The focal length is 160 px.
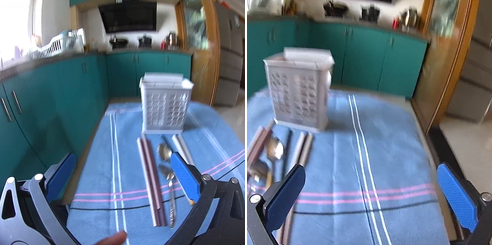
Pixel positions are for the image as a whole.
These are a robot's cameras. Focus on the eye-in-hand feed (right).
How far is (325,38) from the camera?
59.14 inches

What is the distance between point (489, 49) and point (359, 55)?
1.567m

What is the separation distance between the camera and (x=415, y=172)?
304mm

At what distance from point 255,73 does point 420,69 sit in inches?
64.28

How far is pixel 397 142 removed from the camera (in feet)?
1.232

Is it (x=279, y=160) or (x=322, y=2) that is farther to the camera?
(x=322, y=2)

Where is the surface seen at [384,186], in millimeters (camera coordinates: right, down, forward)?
(27, 116, 266)

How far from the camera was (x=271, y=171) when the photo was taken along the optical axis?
0.236 metres

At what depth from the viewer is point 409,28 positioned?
1760 mm

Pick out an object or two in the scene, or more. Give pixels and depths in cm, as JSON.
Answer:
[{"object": "fridge", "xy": [484, 51], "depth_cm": 132.9}, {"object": "white perforated utensil holder", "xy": [299, 92], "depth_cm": 31.9}, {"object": "blue striped cloth", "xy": [349, 158], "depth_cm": 30.9}]

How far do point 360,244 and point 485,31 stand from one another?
207.9 cm

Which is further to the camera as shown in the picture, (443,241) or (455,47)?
(455,47)

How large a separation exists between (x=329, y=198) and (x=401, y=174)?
0.148 meters

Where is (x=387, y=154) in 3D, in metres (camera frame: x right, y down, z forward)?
(0.039, 0.071, 0.336)

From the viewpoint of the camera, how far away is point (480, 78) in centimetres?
151.3

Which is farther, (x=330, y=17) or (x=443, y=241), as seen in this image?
(x=330, y=17)

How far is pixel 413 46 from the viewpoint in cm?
154.7

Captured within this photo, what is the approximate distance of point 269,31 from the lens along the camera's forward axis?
77.7 centimetres
